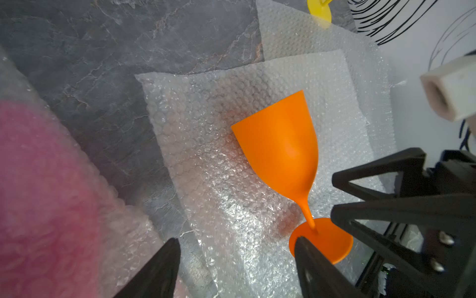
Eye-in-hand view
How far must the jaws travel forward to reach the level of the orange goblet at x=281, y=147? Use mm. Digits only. 75
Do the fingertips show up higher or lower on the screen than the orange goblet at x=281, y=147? lower
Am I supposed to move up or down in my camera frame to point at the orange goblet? up
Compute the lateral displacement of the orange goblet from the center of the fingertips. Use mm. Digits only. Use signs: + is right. 41
